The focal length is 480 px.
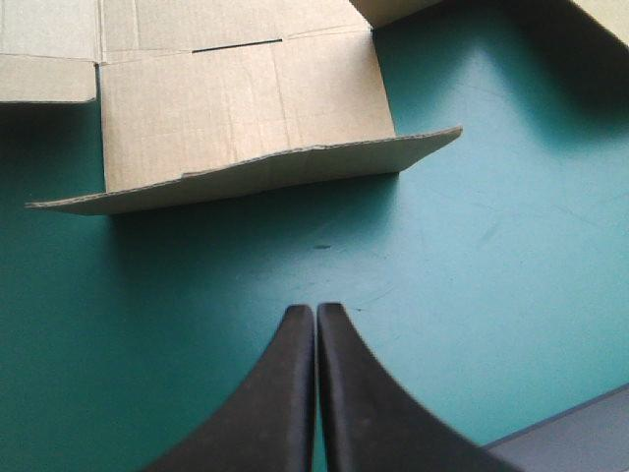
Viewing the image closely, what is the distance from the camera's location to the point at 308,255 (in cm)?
27.9

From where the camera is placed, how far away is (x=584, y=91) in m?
0.316

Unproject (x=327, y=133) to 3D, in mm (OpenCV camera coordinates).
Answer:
(11, -48, 299)

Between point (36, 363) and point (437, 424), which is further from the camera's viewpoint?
point (36, 363)

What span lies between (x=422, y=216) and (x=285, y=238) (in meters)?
0.082

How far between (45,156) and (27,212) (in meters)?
0.035

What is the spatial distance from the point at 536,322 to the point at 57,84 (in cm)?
30.1

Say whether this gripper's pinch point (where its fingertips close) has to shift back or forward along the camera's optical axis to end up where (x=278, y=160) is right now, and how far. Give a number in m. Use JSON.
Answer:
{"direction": "forward", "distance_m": 0.089}

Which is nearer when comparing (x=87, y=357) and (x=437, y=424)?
(x=437, y=424)

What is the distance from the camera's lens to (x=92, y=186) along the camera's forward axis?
11.25 inches

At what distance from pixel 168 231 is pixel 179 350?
6.7 centimetres

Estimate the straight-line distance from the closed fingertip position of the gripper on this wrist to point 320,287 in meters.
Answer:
0.154

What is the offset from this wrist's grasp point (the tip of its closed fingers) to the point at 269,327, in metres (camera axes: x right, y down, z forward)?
(-0.024, 0.032, 0.146)

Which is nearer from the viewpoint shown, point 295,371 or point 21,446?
point 295,371

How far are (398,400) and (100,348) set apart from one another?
0.749ft

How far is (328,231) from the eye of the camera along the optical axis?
283 millimetres

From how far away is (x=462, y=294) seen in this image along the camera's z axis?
27.6cm

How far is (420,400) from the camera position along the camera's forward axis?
0.259m

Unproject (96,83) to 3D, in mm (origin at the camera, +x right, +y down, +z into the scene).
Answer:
(-132, -80, 304)

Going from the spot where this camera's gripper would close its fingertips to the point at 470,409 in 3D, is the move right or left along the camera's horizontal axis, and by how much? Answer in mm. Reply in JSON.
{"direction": "right", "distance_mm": 82}

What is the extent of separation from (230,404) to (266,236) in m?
0.206

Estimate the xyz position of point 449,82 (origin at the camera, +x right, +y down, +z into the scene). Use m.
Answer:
(0.090, -0.084, 0.315)

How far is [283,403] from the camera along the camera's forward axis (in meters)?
0.075

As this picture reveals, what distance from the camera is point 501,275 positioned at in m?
0.280

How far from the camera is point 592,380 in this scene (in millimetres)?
266
